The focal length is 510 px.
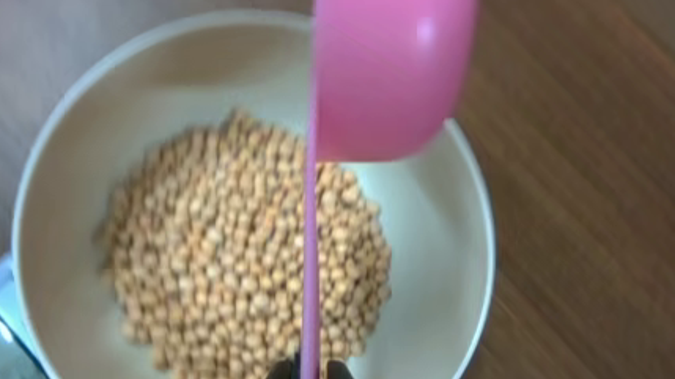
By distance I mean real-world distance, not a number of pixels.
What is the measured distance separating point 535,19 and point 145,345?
13.12 inches

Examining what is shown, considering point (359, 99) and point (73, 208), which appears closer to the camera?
point (359, 99)

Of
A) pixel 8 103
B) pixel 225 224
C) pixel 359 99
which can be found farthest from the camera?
pixel 8 103

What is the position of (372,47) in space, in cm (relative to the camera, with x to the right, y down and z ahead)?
(0.7, -3.1, 11.1)

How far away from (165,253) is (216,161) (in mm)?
47

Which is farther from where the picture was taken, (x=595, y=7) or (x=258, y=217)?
(x=595, y=7)

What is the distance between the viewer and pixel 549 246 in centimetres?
32.1

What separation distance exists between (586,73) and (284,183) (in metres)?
0.254

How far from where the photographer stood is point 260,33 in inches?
7.96

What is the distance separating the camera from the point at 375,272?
238mm

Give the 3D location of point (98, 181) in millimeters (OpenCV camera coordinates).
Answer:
(-98, -3, 203)

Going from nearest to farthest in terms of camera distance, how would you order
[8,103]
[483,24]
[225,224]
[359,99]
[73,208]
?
[359,99] < [73,208] < [225,224] < [8,103] < [483,24]

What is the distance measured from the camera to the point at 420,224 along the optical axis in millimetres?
230

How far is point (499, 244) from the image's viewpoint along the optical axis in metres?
0.313

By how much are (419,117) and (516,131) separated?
24.2 cm

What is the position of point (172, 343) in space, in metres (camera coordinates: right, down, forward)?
(-0.068, 0.063, 0.204)

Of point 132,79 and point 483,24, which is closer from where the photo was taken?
point 132,79

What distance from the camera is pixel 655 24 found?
1.291 feet

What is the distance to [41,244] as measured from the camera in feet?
0.549

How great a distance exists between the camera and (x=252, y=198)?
8.90 inches

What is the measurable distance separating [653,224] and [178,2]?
0.337 m

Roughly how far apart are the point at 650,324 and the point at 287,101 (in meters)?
0.265

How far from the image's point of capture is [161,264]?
0.687 ft
